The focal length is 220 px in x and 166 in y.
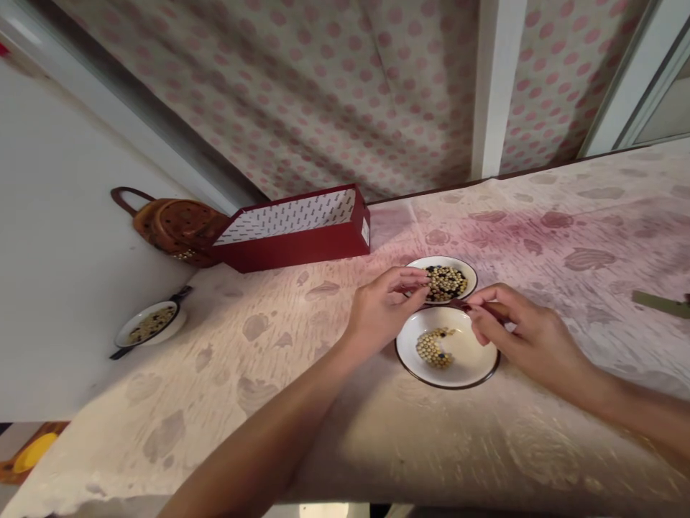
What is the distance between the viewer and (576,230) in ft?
1.096

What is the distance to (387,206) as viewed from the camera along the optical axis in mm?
595

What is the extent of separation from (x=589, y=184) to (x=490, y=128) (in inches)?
10.38

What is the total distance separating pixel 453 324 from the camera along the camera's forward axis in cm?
28.4

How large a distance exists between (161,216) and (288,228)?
0.275m

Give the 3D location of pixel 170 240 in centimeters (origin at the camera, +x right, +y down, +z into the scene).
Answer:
(-39.6, -5.9, 57.3)

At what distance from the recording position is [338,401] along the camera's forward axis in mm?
278

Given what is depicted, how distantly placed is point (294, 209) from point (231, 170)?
479mm

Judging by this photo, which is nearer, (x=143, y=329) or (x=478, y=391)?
(x=478, y=391)

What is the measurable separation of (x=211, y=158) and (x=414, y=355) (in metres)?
0.983

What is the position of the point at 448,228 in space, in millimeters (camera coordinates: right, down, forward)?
(216, -84, 442)

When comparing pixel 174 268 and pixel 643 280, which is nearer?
pixel 643 280

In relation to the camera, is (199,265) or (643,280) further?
(199,265)

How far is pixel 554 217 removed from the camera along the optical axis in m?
0.370

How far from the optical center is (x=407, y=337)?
0.916 feet

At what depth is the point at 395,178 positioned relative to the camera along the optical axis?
711mm

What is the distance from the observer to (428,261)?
0.346 meters

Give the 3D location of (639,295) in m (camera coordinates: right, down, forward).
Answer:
(0.366, 0.060, 0.234)

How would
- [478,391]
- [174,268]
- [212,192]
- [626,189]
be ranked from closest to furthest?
[478,391] < [626,189] < [174,268] < [212,192]

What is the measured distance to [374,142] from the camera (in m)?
0.638

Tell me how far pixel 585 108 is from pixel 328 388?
928mm

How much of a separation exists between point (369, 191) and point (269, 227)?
0.356 meters

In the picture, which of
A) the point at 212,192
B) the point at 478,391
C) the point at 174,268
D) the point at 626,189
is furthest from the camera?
the point at 212,192
